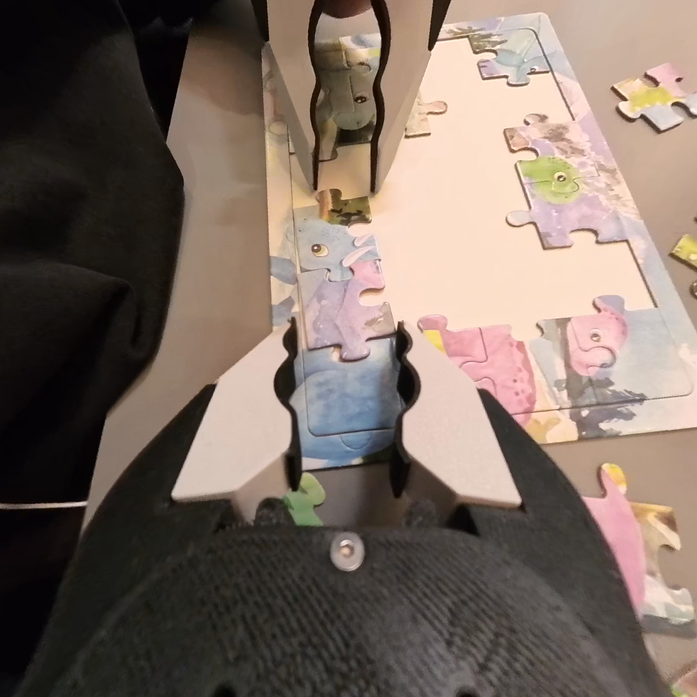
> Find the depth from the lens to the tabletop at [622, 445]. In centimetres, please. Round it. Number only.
14
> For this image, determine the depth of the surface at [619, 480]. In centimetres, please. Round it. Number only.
13
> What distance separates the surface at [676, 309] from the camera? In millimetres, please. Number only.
153
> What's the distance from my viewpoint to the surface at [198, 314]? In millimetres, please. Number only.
165
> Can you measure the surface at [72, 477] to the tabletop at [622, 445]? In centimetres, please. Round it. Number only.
27
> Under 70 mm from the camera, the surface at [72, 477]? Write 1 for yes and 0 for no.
0
